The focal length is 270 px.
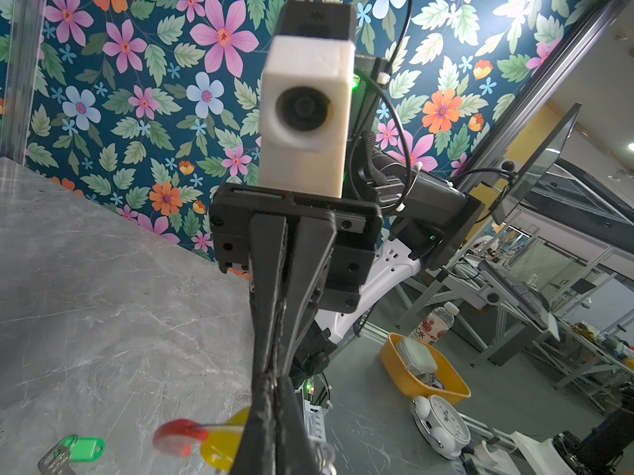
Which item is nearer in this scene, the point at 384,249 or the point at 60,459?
the point at 60,459

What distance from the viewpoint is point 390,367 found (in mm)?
746

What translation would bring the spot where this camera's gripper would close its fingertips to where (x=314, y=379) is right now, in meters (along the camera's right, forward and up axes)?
(0.006, 0.457, -0.222)

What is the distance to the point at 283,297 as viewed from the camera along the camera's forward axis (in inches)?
4.82

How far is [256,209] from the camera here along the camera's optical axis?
0.14m

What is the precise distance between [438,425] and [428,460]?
0.07 meters

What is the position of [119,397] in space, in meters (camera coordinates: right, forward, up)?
(-0.271, 0.324, -0.205)

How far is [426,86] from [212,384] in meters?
0.73

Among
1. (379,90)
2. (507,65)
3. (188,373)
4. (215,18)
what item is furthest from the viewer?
(507,65)

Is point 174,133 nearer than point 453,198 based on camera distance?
No

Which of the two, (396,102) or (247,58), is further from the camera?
(396,102)

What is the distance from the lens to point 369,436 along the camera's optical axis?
0.55m

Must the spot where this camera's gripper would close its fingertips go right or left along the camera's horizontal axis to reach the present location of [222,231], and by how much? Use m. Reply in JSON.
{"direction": "left", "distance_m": 0.043}

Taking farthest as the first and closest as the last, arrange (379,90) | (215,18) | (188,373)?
1. (215,18)
2. (188,373)
3. (379,90)

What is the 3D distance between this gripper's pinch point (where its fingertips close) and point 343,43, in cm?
11.7

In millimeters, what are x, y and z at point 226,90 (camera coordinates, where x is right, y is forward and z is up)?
(-213, 592, 318)

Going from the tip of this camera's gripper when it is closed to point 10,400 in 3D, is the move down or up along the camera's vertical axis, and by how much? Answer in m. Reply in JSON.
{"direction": "down", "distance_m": 0.124}

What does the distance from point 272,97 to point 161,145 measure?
66.2 cm

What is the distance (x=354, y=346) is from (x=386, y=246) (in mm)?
391

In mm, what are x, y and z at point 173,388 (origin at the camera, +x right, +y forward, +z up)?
(-222, 379, -219)

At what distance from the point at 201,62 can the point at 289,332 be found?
653mm

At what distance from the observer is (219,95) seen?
0.59 meters

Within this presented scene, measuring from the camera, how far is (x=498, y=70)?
26.03 inches

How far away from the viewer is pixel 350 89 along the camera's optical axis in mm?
94

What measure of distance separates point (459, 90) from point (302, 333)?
27.80 inches

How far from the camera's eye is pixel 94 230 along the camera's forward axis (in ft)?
1.68

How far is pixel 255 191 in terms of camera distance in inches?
6.13
